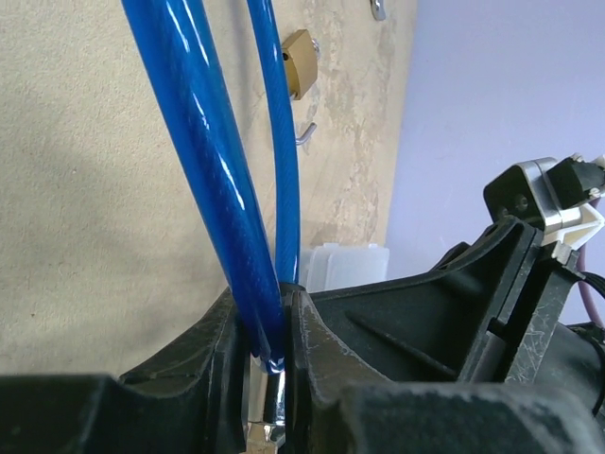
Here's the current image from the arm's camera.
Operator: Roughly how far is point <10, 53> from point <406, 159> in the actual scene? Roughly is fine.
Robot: Approximately 63 cm.
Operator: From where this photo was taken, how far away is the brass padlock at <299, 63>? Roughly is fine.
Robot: Close to 27 cm.
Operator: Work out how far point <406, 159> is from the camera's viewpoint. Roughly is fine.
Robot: Approximately 69 cm.
